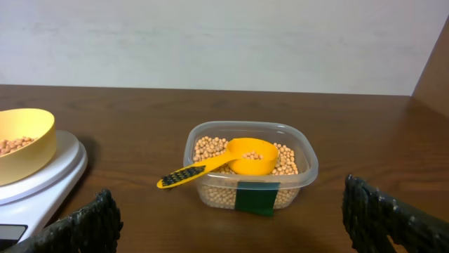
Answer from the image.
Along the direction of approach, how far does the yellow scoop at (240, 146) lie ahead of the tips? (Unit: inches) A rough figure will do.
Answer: Roughly 8 inches.
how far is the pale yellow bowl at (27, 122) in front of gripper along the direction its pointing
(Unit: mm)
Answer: 219 millimeters from the fingertips.
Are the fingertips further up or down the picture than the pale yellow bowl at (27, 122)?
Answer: In the picture, the fingertips appear further down.
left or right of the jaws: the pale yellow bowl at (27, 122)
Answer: My answer: left.
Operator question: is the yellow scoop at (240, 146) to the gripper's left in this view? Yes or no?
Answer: no
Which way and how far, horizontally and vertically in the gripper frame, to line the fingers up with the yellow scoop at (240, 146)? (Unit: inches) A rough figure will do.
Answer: It's 1 inch right and 3 inches down in the gripper's frame.
